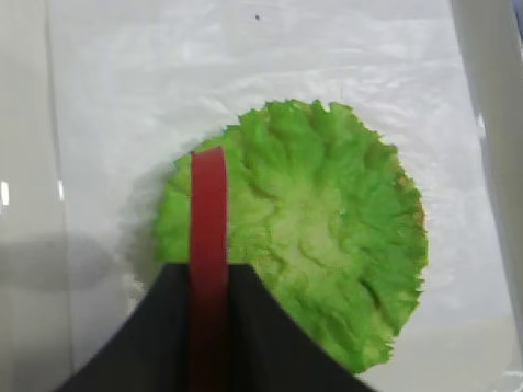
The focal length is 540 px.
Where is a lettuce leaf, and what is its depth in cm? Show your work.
Position in the image: (319, 237)
Endpoints: (229, 127), (417, 301)
Span in the image = √((417 - 229)² + (301 - 127)²) = 256 px
Real span ≈ 10.7 cm
Distance = focal length × real span / span in the image = 540 × 10.7 / 256 = 22.6 cm
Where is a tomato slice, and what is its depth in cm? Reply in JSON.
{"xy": [209, 197], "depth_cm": 10.5}
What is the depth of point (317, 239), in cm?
22.3
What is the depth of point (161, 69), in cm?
23.9
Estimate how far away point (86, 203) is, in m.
0.221
